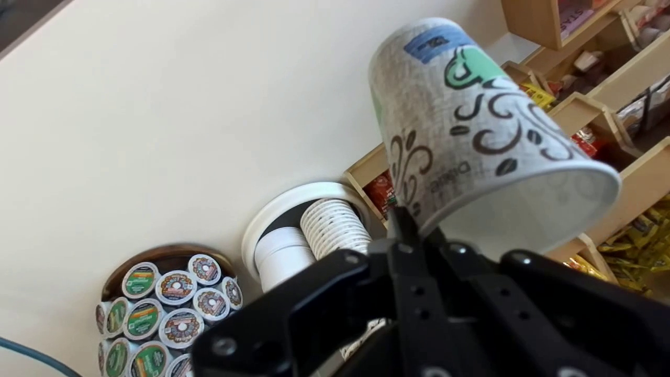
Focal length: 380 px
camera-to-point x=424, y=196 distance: 14.3 centimeters
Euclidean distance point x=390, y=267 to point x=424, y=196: 3.9 centimeters
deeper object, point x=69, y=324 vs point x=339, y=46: Point x=69, y=324
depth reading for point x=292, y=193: 57.4 centimeters
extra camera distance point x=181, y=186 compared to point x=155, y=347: 6.9 centimeters
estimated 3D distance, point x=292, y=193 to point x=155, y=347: 26.2 centimeters
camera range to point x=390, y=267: 11.5 centimeters
